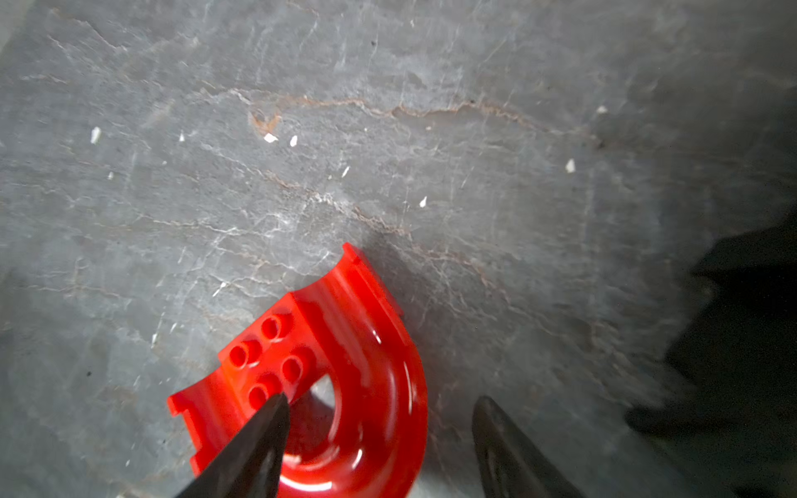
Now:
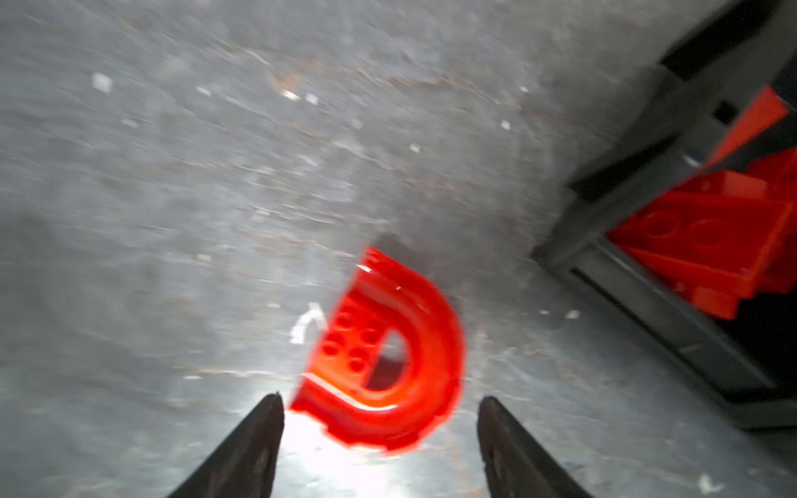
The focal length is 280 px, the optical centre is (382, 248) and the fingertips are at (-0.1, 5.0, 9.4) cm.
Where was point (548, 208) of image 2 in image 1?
[657, 308]
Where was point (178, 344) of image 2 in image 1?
[112, 448]
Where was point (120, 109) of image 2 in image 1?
[105, 162]
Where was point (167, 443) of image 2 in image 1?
out of view
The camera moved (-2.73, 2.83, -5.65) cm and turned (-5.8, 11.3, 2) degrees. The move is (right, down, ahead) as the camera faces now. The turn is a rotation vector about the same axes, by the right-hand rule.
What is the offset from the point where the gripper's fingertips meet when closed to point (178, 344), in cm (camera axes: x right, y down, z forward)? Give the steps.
Same point in image 1: (112, 448)
Lens distortion: small
Corrected for the turn = (112, 448) rotated by (5.8, -11.3, -2) degrees = (17, 461)
Parallax in x = 17 - 178 = -161 px
Pixels from centre = 17 - 382 = -365 px
Depth = (focal length × move right - pixels from centre × move ahead) / parallax = (280 × (-2.73) - (-365) × (-5.65)) / (-161) = (-764.4 - 2062.25) / (-161) = -2826.65 / (-161) = 17.6 cm
Right of the camera ≈ -12.8 cm
Down from the camera ≈ 5.6 cm
Offset = (right, down, depth) - fingertips = (-12.8, 5.6, 17.6) - (-0.1, 5.0, 9.4) = (-12.7, 0.6, 8.2) cm
Would closing now pinch that exact spot? no
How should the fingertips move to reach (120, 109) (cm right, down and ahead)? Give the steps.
Same point in image 1: (105, 162)
Lens distortion: small
Corrected for the turn = (105, 162) rotated by (5.8, -11.3, -2) degrees = (-55, 115)
Parallax in x = -55 - 120 = -175 px
Pixels from centre = -55 - 382 = -437 px
Depth = (focal length × move right - pixels from centre × move ahead) / parallax = (280 × (-2.73) - (-437) × (-5.65)) / (-175) = (-764.4 - 2469.05) / (-175) = -3233.45 / (-175) = 18.5 cm
Right of the camera ≈ -17.3 cm
Down from the camera ≈ -8.7 cm
Offset = (right, down, depth) - fingertips = (-17.3, -8.7, 18.5) - (-0.1, 5.0, 9.4) = (-17.2, -13.7, 9.1) cm
Would closing now pinch that exact spot? no
